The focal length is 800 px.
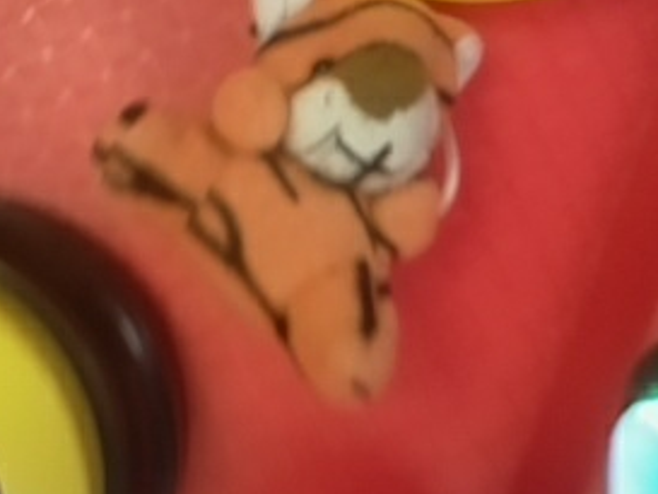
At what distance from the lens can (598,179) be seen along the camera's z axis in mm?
141

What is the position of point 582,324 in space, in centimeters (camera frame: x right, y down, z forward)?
(4.5, 1.4, 14.2)

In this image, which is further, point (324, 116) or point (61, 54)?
point (61, 54)

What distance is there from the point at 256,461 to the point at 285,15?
80mm

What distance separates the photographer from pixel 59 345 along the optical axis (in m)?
0.120

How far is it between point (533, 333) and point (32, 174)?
9.5cm

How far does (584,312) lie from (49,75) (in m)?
0.105

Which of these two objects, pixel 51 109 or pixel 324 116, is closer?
pixel 324 116

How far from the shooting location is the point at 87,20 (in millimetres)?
141

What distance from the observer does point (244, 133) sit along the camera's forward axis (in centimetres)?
11.2

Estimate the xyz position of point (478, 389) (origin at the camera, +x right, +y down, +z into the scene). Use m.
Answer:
(0.027, 0.026, 0.145)

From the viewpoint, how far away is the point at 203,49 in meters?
0.141

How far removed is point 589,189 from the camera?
0.463ft

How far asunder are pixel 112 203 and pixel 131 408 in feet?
0.123

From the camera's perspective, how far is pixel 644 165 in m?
0.138

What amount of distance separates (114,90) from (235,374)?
56mm

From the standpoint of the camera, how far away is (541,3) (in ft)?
0.454

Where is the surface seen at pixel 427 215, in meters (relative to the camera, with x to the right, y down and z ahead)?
(0.015, -0.005, 0.121)

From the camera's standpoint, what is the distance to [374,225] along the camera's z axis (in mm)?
119

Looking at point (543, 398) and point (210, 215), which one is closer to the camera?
point (210, 215)

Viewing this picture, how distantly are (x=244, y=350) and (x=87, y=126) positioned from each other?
50mm
